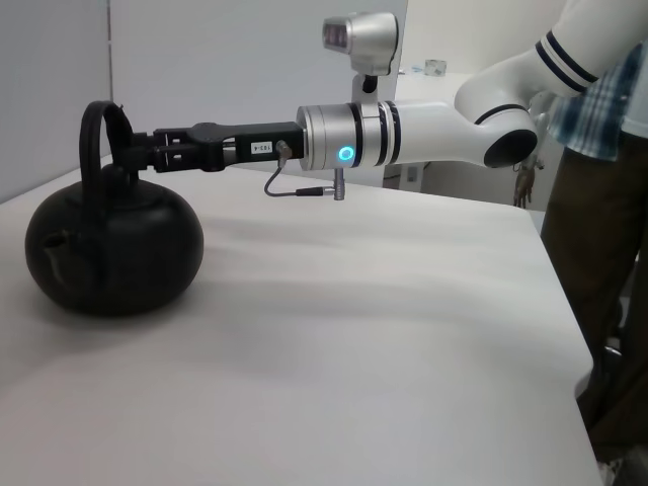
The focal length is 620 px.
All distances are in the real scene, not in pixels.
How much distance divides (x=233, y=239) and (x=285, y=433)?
1.021 ft

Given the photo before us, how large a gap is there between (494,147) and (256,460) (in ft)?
1.05

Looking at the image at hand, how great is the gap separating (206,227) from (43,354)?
0.900 feet

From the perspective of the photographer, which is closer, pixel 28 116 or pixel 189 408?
pixel 189 408

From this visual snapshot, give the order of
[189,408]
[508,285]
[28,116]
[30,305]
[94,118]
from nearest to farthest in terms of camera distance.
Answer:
[189,408] < [94,118] < [30,305] < [508,285] < [28,116]

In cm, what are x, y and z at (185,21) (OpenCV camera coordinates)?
(-17.8, -30.4, 84.3)

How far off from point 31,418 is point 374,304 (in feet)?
0.93

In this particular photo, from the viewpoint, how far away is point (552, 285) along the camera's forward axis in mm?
613

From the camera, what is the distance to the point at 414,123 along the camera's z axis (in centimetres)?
50.3

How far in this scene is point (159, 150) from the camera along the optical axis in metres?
0.48

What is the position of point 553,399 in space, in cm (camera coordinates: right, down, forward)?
(16.4, 10.7, 43.3)

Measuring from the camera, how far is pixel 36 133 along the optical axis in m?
0.73

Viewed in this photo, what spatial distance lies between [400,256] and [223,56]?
40.5 cm

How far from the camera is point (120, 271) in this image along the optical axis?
0.44m

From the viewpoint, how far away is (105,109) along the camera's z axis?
458 mm

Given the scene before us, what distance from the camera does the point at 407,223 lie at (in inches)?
29.48

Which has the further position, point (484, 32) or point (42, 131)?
point (484, 32)

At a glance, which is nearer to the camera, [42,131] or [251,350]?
[251,350]

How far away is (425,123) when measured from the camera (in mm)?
505

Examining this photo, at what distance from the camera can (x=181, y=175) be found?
84.8cm

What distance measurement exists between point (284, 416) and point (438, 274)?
275mm

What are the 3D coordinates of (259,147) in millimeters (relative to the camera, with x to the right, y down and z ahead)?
(-46, -79, 494)

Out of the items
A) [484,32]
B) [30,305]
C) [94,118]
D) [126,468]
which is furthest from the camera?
[484,32]
